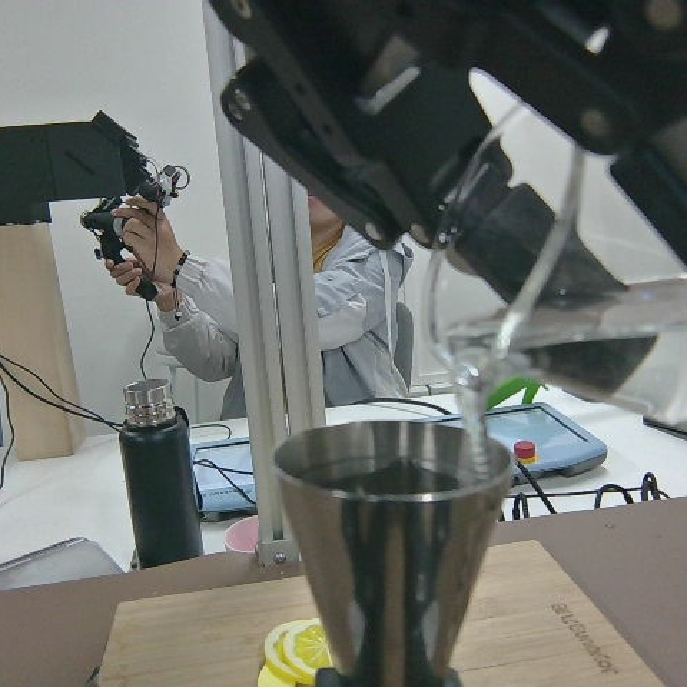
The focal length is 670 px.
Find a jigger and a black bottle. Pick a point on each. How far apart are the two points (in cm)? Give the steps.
Jigger: pixel (390, 501), depth: about 13.2 cm
Black bottle: pixel (155, 432), depth: about 68.0 cm
Offset in the image plane: about 20.5 cm
Depth offset = 68.0 - 13.2 = 54.8 cm
Total distance = sqrt(offset in the image plane^2 + depth offset^2) = sqrt(20.5^2 + 54.8^2) = 58.5 cm
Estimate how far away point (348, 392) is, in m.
1.321
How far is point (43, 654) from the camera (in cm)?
47.0
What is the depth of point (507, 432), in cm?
101.9
